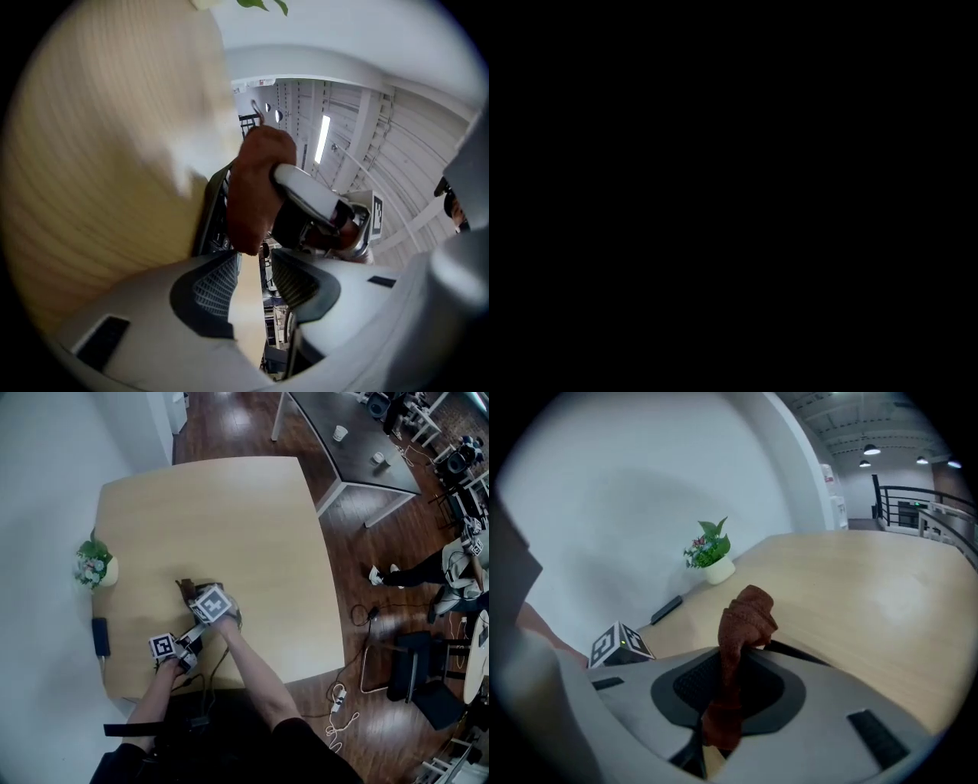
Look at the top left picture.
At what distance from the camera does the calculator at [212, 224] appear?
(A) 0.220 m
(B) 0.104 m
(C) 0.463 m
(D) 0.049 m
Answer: B
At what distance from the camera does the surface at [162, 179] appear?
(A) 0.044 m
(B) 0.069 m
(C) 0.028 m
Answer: B
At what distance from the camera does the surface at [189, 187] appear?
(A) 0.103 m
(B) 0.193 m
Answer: A
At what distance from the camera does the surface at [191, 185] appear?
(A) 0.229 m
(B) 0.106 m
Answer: B
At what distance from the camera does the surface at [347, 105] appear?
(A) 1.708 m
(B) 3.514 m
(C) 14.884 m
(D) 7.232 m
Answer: A
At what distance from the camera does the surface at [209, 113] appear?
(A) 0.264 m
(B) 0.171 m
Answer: B
